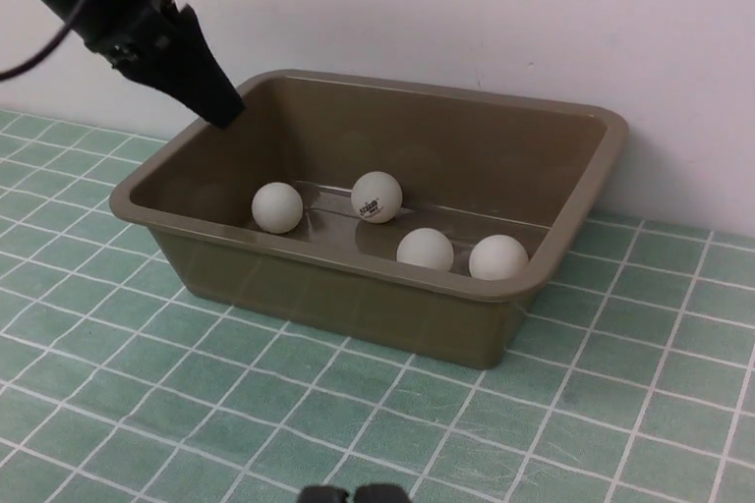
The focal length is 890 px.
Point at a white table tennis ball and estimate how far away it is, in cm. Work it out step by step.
Pixel: (375, 194)
Endpoints: (351, 196), (402, 196)
Apparent size = 402 - 351 = 51 px
Actual size ~ 4.0 cm
Depth = focal length * actual size / apparent size = 890 * 4.0 / 51 = 69.8 cm
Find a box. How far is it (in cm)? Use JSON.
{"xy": [496, 159], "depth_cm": 68.0}
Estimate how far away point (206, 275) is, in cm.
63.6
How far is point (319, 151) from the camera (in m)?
0.757
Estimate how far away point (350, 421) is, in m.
0.553
